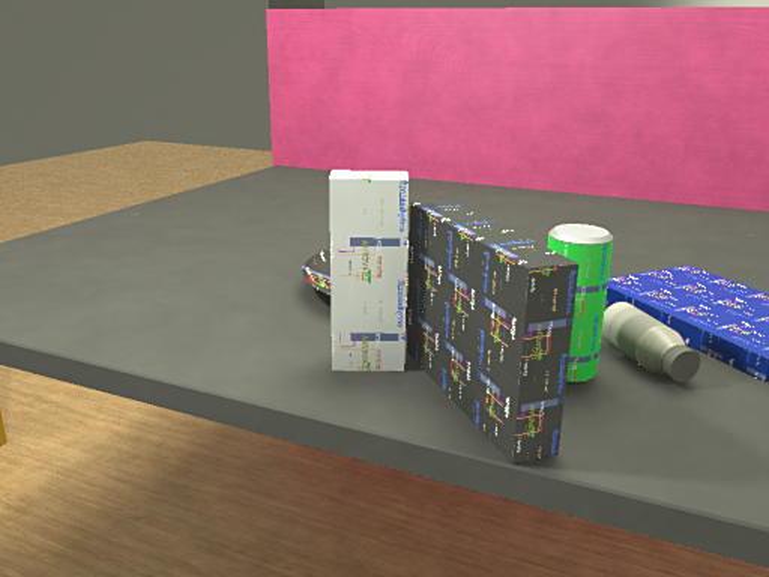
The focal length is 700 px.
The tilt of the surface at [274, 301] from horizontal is 0 deg.
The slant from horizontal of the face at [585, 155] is 90 deg.
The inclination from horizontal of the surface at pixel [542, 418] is 90 deg.
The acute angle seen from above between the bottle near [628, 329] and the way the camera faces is 15 deg.
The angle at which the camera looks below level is 20 deg.
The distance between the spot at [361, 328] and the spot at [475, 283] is 139 mm.
